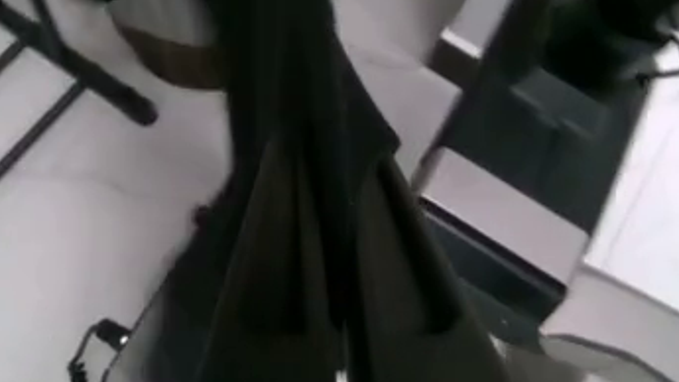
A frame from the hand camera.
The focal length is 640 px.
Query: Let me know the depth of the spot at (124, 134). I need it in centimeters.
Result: 104
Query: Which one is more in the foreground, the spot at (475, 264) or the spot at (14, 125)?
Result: spot at (475, 264)
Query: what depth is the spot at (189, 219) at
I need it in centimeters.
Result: 101
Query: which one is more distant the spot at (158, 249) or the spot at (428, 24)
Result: spot at (428, 24)
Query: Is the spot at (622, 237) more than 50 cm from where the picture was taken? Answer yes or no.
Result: yes
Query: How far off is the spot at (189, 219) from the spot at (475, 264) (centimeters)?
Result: 59
